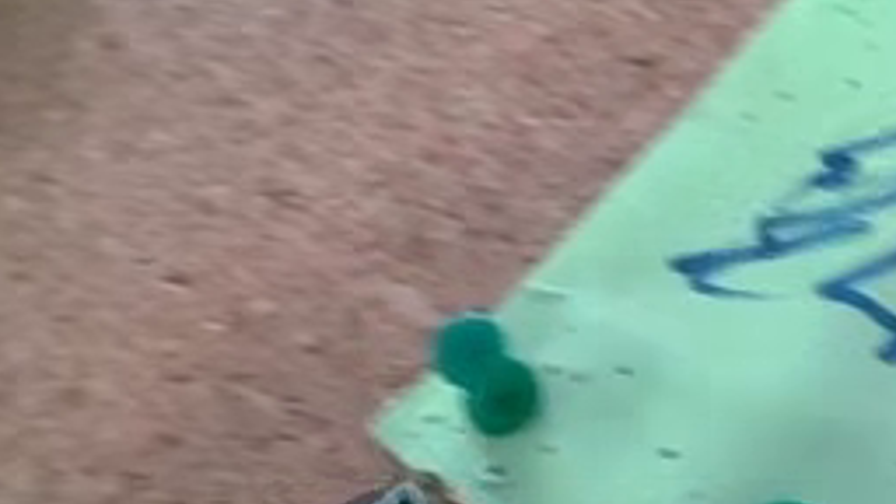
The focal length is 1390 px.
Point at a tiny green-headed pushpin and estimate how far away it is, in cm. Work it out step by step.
Position in the image: (502, 390)
Edge pixels: (453, 323), (520, 425)
Size in pixels = √((520 − 453)² + (425 − 323)²) = 122 px
True size ≈ 1.2 cm
Depth = focal length × true size / size in pixels = 1390 × 1.2 / 122 = 13.7 cm
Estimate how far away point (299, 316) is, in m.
0.14
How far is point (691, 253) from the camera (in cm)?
13.7
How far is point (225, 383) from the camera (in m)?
0.14
